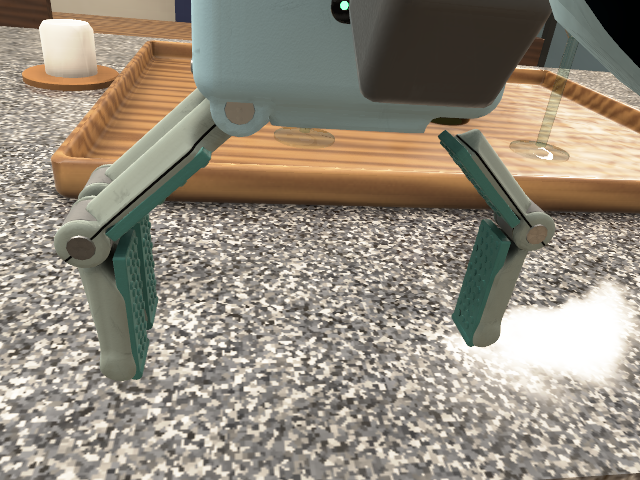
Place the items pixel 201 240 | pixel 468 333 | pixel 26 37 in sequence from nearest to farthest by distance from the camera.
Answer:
pixel 468 333, pixel 201 240, pixel 26 37

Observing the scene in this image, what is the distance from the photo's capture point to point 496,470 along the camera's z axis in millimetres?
238

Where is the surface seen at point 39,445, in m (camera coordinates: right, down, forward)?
(-0.120, 0.088, 0.227)

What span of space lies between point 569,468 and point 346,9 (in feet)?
0.741

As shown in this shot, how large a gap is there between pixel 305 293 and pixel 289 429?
0.111m

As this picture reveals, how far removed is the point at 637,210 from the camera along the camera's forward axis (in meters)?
0.507

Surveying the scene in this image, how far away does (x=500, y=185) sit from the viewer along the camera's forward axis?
17.4cm

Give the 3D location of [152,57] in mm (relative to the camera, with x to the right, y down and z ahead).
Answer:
(-273, -297, 864)

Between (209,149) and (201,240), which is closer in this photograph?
(209,149)

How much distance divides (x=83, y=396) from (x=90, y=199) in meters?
0.134

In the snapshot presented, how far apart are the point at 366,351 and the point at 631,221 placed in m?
0.340

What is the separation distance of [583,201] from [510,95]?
1.483 ft

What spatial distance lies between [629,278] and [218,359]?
0.314m

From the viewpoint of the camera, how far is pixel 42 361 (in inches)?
10.63

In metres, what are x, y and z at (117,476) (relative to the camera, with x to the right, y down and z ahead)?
(-0.083, 0.097, 0.218)

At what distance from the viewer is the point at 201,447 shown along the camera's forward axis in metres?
0.234

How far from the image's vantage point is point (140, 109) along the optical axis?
0.626m

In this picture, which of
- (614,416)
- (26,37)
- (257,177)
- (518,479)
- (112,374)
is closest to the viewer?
(112,374)

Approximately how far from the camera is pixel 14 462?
0.219 metres

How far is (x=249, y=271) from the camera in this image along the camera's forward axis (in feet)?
1.183

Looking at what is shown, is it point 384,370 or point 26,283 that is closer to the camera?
point 384,370

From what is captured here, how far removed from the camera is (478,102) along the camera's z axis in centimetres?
8.8

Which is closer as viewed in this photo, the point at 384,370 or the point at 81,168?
the point at 384,370
